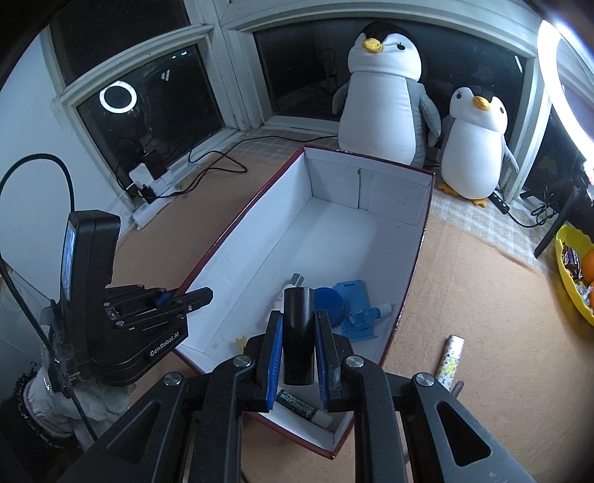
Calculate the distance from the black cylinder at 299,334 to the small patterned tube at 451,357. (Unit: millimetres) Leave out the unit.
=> 207
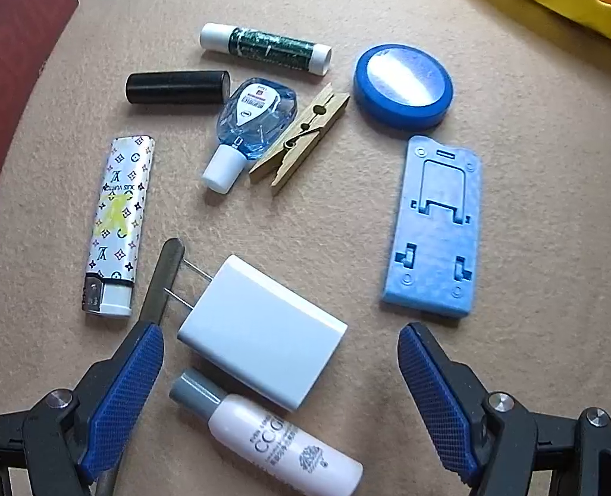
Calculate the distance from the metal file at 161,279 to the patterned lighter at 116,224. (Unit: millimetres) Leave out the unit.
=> 30
